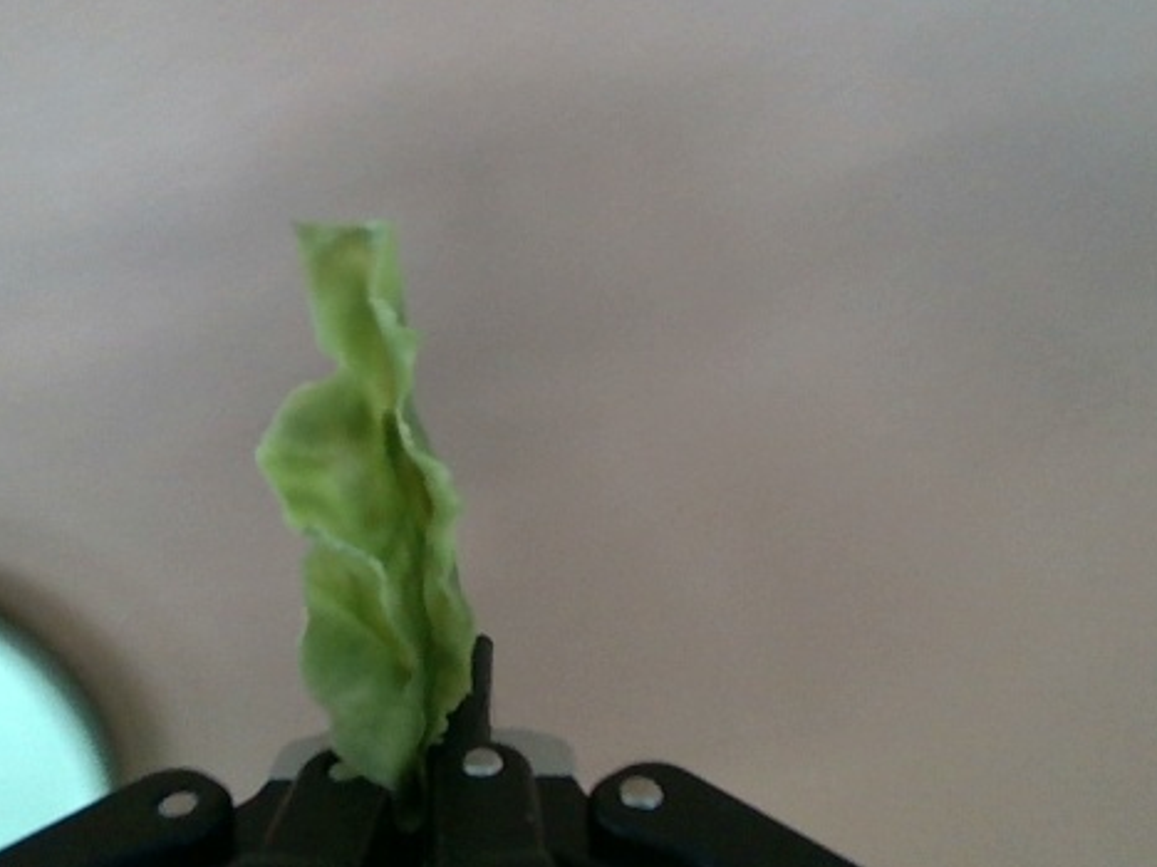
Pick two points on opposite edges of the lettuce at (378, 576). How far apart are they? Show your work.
Actual size ~ 7.0 cm
Edges: (303, 227), (419, 767)
Size in pixels = sqrt((419 - 303)**2 + (767 - 227)**2) = 552 px
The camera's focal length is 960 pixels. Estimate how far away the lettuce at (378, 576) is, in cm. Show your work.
Distance from the camera = focal length * actual size / size in pixels = 960 * 7.0 / 552 = 12.2 cm
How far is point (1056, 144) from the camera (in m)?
0.286
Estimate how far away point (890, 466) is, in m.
0.331
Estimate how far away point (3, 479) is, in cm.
40.7
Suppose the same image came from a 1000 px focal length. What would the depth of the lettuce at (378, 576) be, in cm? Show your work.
Distance from the camera = focal length * actual size / size in pixels = 1000 * 7.0 / 552 = 12.7 cm
